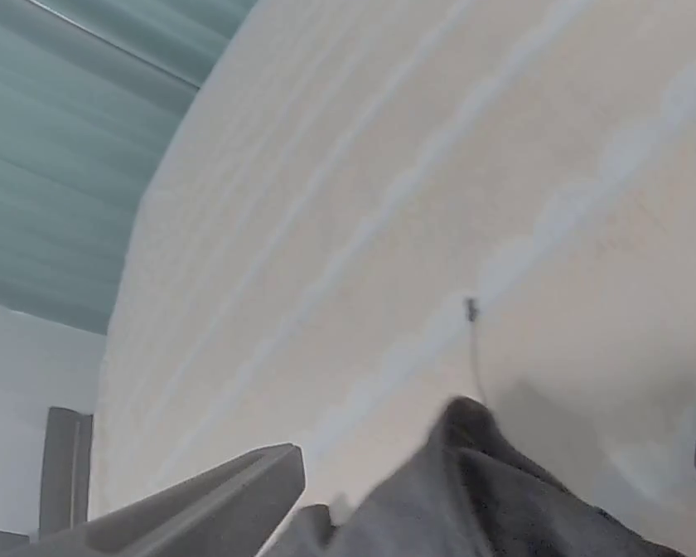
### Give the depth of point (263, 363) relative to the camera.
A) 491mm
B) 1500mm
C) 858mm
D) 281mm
D) 281mm

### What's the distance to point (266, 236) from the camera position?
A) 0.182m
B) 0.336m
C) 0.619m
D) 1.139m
B) 0.336m

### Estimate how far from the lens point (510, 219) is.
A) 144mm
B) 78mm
A) 144mm

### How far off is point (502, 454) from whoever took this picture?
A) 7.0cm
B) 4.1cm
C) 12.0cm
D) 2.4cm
C) 12.0cm

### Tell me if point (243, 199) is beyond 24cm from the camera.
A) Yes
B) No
A) Yes

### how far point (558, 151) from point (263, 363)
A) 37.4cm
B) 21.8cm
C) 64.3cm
B) 21.8cm

